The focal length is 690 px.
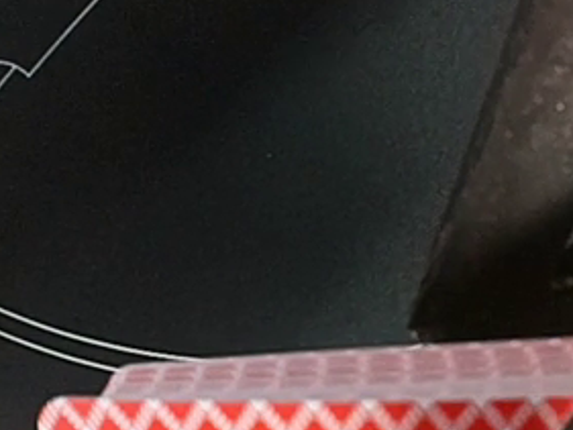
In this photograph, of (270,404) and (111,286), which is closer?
(270,404)

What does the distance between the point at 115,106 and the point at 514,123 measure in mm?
128

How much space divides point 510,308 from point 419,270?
107mm

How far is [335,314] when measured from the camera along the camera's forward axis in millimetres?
177

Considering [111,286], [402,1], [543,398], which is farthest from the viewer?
[111,286]

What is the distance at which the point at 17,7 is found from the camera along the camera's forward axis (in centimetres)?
16.2

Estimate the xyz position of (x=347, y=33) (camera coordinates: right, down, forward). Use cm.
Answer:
(1.4, -4.3, 15.9)

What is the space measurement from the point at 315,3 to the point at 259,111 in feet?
0.094

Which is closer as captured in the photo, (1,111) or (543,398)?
(543,398)

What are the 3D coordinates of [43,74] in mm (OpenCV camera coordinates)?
(-62, -36, 166)

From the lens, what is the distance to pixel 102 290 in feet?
0.586

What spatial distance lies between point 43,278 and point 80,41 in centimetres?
6.2

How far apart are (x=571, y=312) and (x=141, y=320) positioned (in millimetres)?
134

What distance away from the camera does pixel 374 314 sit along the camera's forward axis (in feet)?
0.578

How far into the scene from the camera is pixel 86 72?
16.5 centimetres

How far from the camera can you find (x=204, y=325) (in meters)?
0.179

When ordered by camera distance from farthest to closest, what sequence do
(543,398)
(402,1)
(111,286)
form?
(111,286) → (402,1) → (543,398)

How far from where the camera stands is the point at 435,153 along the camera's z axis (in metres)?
0.165

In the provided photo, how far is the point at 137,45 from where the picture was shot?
0.534ft

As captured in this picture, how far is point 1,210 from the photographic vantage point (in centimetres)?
17.5

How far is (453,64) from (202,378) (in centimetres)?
12.3

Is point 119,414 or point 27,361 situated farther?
point 27,361

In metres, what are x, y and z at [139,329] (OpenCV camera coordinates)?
(-0.040, 0.030, 0.181)
